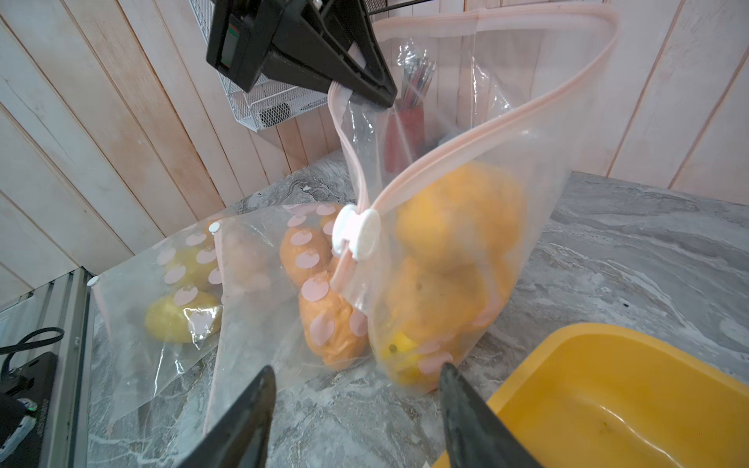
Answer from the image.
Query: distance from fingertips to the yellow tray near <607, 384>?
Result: 8.4 in
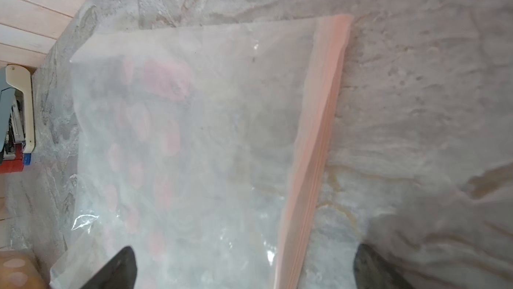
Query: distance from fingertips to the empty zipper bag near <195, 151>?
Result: 3.3 in
